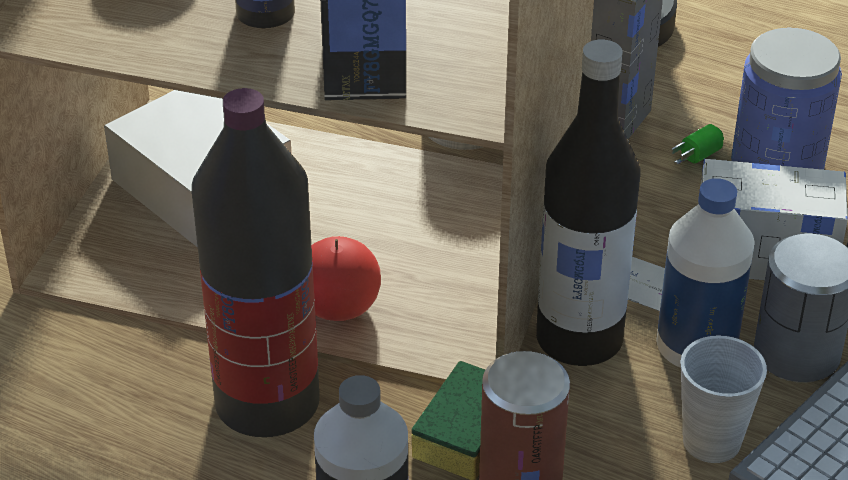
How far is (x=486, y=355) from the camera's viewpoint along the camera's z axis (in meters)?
1.536

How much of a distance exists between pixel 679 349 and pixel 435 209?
0.941 feet

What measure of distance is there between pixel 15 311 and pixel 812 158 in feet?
2.445

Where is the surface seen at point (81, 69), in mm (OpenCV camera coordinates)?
(-269, -134, 1409)

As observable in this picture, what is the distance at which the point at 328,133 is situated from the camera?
1.769 m

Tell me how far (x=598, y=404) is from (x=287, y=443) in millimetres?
261

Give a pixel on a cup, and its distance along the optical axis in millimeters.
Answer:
(715, 412), 1405 millimeters

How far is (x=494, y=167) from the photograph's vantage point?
1.729 meters

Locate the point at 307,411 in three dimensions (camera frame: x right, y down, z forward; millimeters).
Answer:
(-96, 141, 1480)

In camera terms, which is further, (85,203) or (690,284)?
(85,203)

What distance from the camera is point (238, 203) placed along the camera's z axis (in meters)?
1.318

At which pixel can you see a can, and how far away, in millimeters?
[804, 308], 1462 millimeters

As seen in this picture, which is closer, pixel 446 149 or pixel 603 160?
pixel 603 160

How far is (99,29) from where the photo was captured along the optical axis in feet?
4.740

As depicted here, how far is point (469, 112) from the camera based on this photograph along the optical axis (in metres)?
1.362

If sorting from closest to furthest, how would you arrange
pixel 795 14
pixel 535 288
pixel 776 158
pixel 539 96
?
pixel 539 96, pixel 535 288, pixel 776 158, pixel 795 14

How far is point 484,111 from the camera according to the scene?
136.3cm

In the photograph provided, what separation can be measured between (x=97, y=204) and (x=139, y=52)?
11.86 inches

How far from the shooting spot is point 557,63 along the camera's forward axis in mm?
1457
